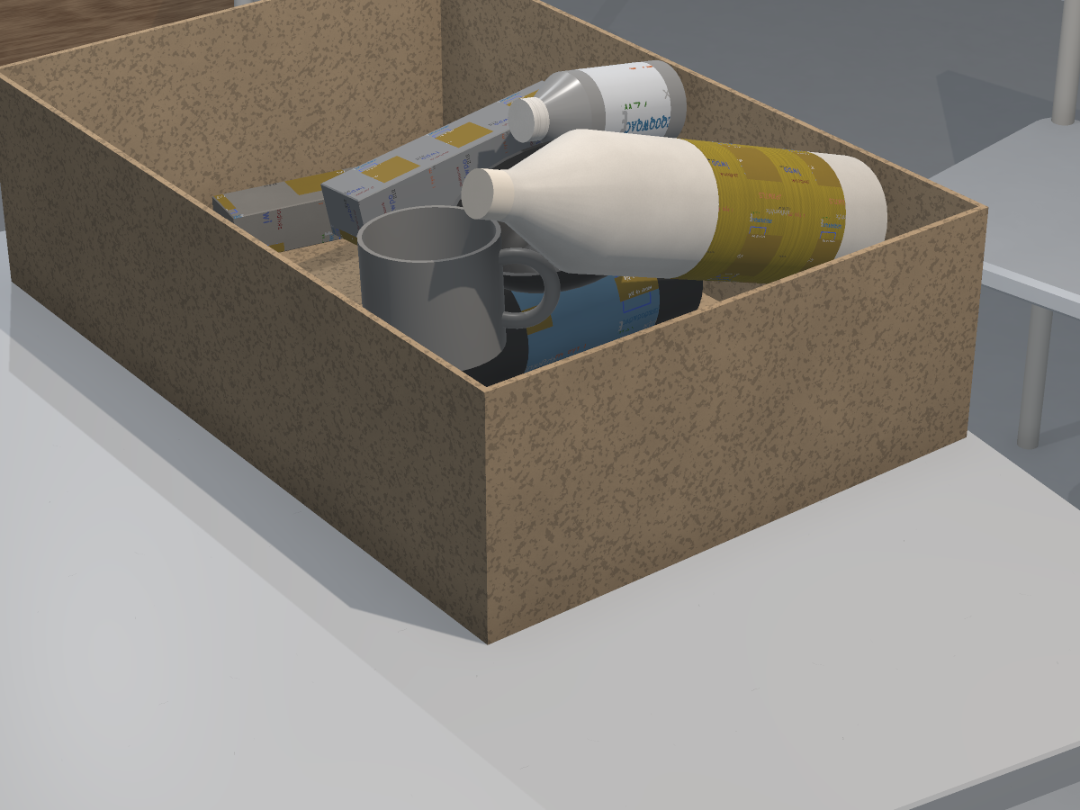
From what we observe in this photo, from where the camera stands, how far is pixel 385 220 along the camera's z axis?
1.611 m

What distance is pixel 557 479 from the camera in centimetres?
148.6

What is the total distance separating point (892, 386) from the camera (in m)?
1.646

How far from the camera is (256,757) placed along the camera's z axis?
1.411 metres

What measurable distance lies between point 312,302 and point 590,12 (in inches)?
129.29

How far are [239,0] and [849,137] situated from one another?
1.145m

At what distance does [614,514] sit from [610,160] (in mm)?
211

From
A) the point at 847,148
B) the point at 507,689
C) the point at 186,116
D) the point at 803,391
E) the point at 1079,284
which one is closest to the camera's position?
the point at 507,689

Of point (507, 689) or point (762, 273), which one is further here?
point (762, 273)

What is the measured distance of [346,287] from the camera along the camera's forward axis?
1.904 metres

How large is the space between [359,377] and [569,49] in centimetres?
49.7

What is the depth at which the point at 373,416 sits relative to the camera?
153.3 cm

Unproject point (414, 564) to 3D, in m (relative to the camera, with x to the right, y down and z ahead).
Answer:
(-0.076, 0.097, 1.547)

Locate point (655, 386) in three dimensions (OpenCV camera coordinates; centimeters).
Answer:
(6.8, -1.1, 150.7)

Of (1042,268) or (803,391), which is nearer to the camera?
(803,391)

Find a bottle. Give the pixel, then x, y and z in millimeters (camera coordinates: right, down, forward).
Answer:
[681, 207], at (86, -120, 1553)

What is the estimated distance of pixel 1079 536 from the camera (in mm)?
1609

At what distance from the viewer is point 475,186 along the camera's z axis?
1.506 m
